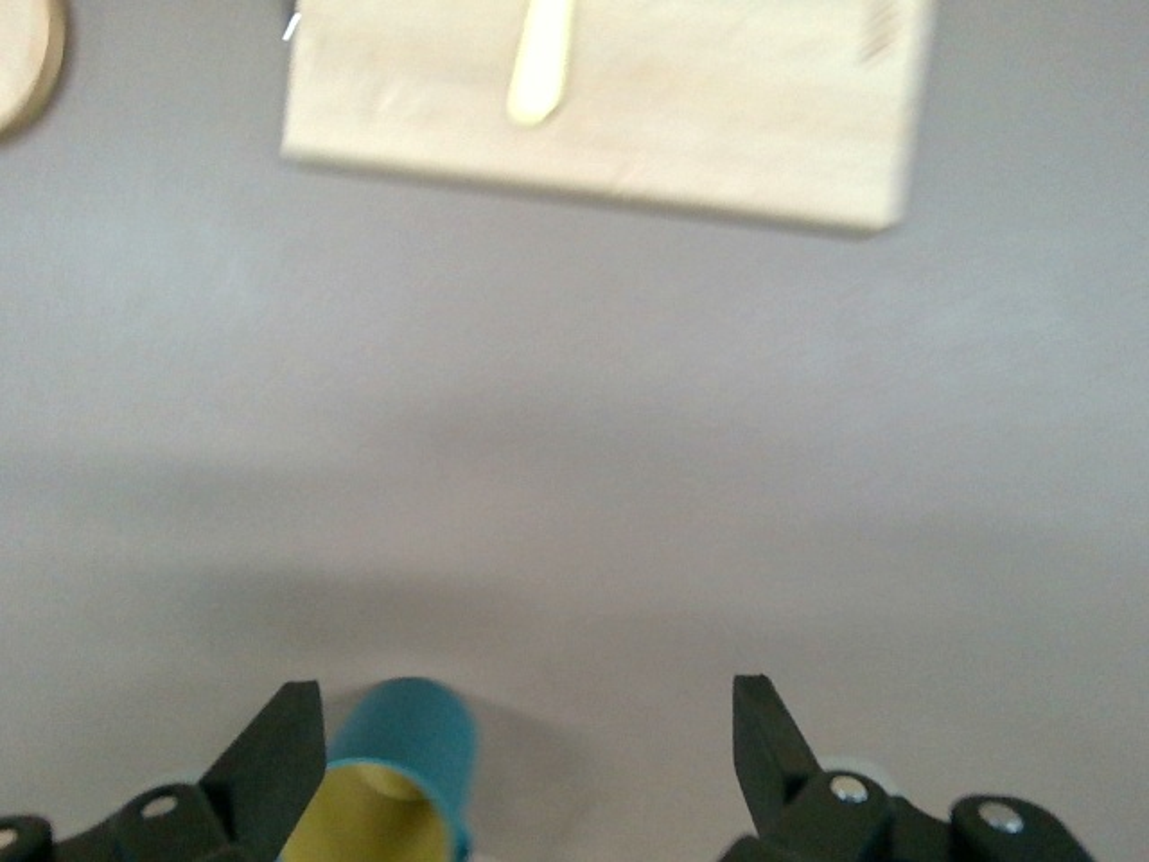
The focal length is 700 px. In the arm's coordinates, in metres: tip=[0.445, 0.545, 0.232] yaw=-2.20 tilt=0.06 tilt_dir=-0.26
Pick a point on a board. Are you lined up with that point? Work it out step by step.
Board: at (760, 108)
Spot straight below the gripper: (565, 517)
Error right in the picture ≈ 0.106 m
Error up in the picture ≈ 0.217 m
Picture right, in the arm's axes = (cos(yaw), sin(yaw)) = (cos(-2.20), sin(-2.20)) = (-0.589, -0.808)
Picture up, in the arm's axes = (-sin(yaw), cos(yaw)) = (0.808, -0.589)
Move = error right × picture right + error up × picture up = 0.106 × (-0.589, -0.808) + 0.217 × (0.808, -0.589) = (0.113, -0.213) m
Goal = tip + move = (0.445, 0.545) + (0.113, -0.213) = (0.558, 0.332) m
Length of the move = √(0.113² + (-0.213)²) = 0.241 m
Lined up (within 0.02 m)? 0.241 ≥ 0.02, so no
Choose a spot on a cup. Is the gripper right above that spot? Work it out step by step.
Cup: at (424, 758)
Spot straight below the gripper: (565, 517)
Error right in the picture ≈ -0.067 m
Error up in the picture ≈ -0.103 m
Picture right, in the arm's axes = (cos(yaw), sin(yaw)) = (cos(-2.20), sin(-2.20)) = (-0.589, -0.808)
Picture up, in the arm's axes = (-sin(yaw), cos(yaw)) = (0.808, -0.589)
Move = error right × picture right + error up × picture up = -0.067 × (-0.589, -0.808) + (-0.103) × (0.808, -0.589) = (-0.044, 0.115) m
Goal = tip + move = (0.445, 0.545) + (-0.044, 0.115) = (0.401, 0.660) m
Length of the move = √((-0.044)² + 0.115²) = 0.123 m
Lined up (within 0.02 m)? 0.123 ≥ 0.02, so no
